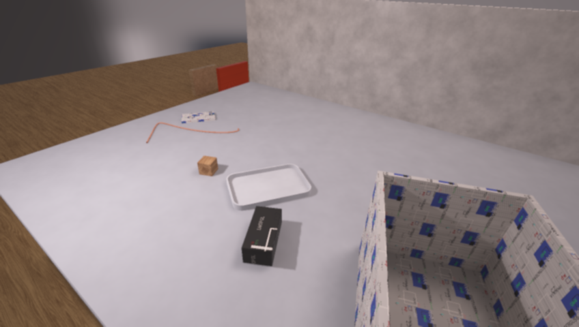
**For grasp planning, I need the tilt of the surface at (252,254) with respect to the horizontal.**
90°.

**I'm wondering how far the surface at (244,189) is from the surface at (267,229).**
18.8 centimeters.

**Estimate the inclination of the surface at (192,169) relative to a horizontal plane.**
0°.

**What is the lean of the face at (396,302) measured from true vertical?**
90°.

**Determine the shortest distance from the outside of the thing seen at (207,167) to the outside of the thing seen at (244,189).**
5.0 centimeters.

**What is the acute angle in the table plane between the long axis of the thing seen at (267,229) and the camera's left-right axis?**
82°.

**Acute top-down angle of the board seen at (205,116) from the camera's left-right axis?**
17°.

